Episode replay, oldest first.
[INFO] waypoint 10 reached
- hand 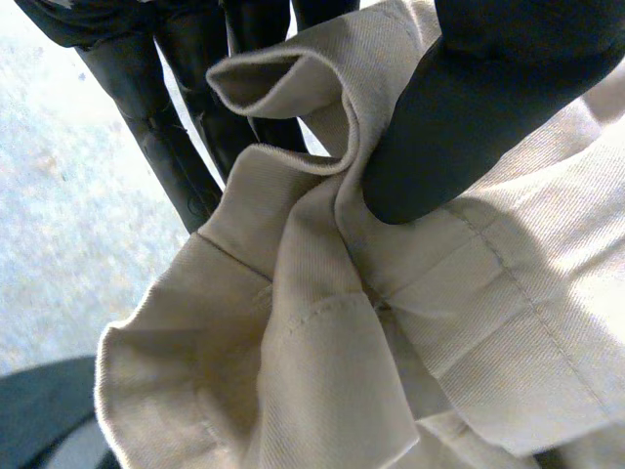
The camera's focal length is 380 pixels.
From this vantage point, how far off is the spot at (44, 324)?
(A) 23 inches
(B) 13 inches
(A) 23 inches

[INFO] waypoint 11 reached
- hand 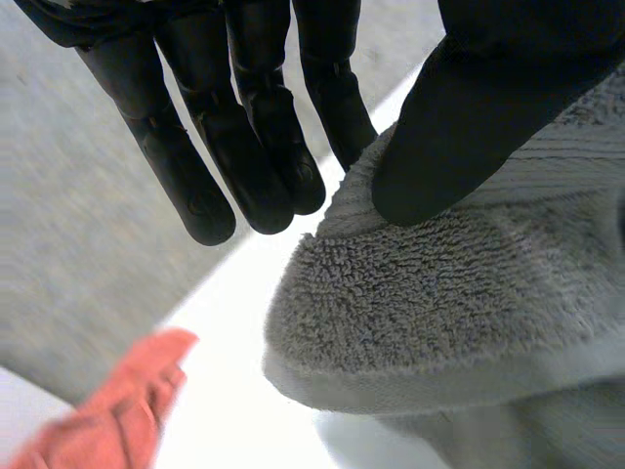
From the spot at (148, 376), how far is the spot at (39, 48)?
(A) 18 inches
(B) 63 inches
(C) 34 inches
(A) 18 inches

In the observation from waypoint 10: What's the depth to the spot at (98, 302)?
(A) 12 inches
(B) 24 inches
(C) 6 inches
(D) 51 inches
(B) 24 inches

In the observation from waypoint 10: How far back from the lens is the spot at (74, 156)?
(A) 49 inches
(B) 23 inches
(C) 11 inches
(B) 23 inches

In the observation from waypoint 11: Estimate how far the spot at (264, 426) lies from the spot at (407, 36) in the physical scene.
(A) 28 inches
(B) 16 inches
(A) 28 inches

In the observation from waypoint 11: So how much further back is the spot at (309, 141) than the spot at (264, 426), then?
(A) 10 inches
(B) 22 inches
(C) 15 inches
(C) 15 inches

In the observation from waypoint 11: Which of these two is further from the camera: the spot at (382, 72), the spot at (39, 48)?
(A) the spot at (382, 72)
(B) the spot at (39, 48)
(A) the spot at (382, 72)

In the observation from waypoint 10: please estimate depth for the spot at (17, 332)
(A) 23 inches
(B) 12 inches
(A) 23 inches

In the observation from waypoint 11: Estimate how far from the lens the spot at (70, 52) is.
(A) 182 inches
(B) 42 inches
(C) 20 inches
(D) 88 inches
(C) 20 inches

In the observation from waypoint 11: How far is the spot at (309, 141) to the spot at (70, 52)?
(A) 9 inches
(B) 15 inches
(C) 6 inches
(B) 15 inches

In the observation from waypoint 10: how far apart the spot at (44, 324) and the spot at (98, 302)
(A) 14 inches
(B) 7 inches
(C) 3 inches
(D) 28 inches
(C) 3 inches

